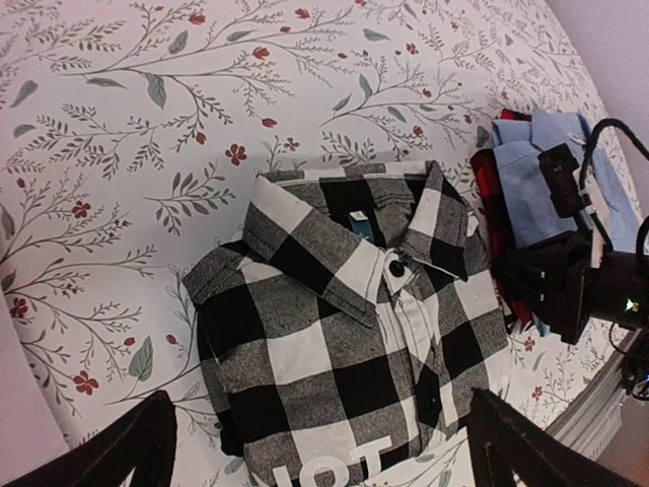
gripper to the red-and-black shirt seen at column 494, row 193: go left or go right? right
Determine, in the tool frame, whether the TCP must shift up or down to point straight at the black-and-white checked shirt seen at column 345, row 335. down
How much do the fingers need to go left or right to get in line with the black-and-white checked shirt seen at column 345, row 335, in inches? 0.6in to the right
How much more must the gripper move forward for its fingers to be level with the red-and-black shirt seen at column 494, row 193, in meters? 0.237m
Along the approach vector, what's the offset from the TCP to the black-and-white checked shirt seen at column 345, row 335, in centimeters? 10.2cm
